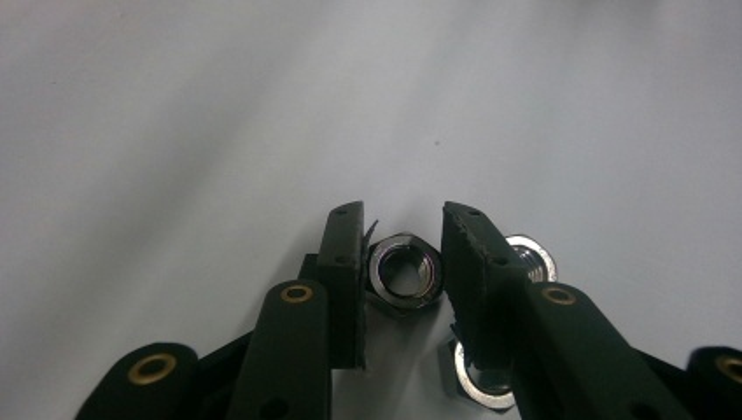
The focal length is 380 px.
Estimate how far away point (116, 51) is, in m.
0.13
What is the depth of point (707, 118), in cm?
16.2
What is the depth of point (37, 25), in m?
0.13
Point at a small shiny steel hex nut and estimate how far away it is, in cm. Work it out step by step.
Location: (403, 245)
Edge pixels: (402, 233), (408, 311)
Apparent size = sqrt((408 - 402)**2 + (311 - 233)**2) = 78 px
Actual size ~ 1.9 cm
Distance from the camera = focal length * actual size / apparent size = 380 * 1.9 / 78 = 9.3 cm
